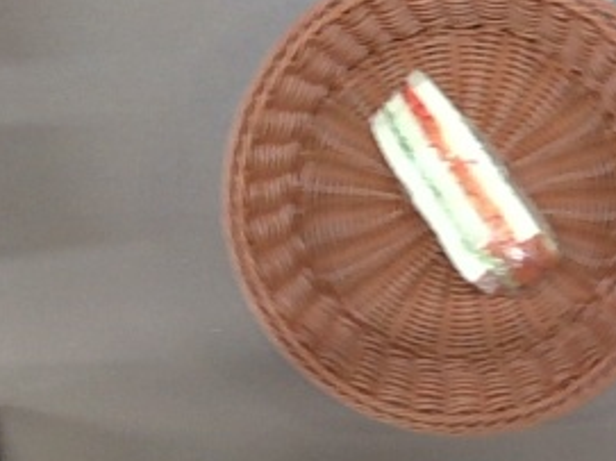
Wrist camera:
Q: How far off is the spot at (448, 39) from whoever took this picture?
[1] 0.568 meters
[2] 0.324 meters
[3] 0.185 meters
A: 1
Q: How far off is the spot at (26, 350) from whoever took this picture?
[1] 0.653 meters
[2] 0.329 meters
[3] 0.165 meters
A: 1
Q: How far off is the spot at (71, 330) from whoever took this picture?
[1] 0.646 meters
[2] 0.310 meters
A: 1
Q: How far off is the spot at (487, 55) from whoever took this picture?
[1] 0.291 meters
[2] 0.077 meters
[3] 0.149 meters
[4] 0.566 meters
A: 4
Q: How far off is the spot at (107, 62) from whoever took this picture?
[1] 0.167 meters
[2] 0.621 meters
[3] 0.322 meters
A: 2
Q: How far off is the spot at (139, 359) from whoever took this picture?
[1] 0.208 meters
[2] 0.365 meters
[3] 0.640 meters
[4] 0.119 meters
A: 3
